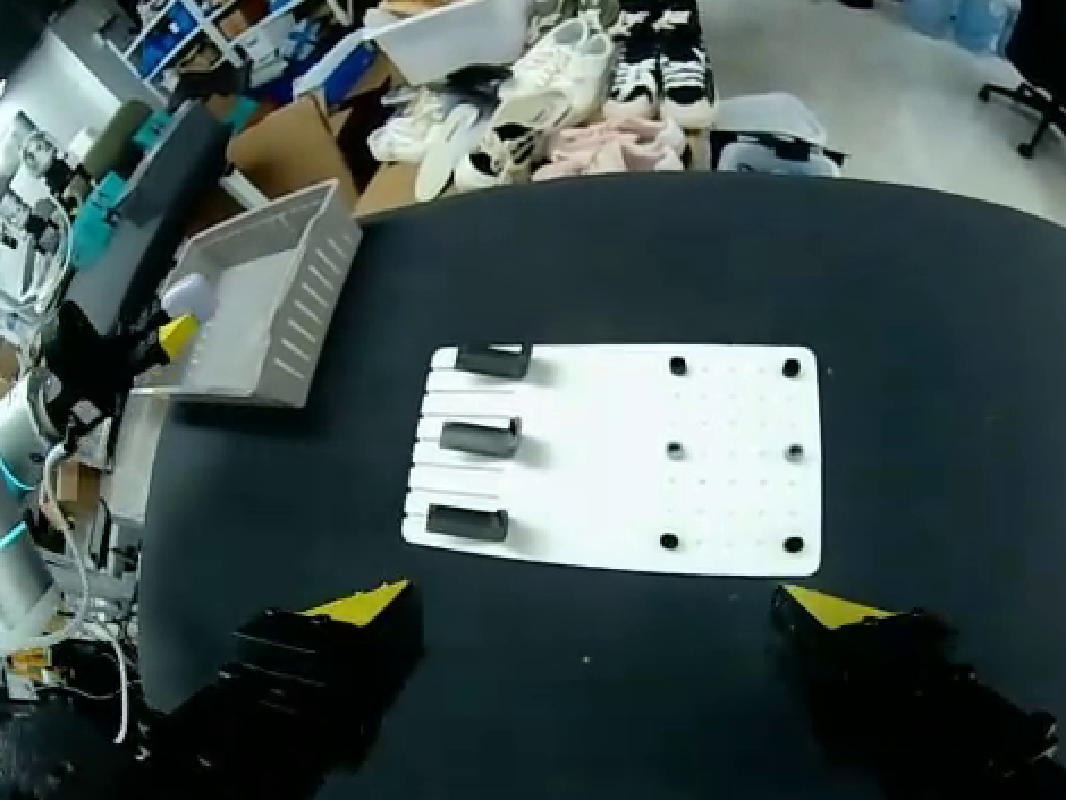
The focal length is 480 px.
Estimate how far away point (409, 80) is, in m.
0.966
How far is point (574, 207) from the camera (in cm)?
41.5
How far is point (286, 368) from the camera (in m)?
0.382
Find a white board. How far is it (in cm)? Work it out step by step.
Position in the image: (640, 456)
Opposite edges: (611, 345), (611, 567)
Span in the image = 567 - 345 = 222 px
True span ≈ 15.8 cm
Distance = focal length × true span / span in the image = 480 × 15.8 / 222 = 34.2 cm
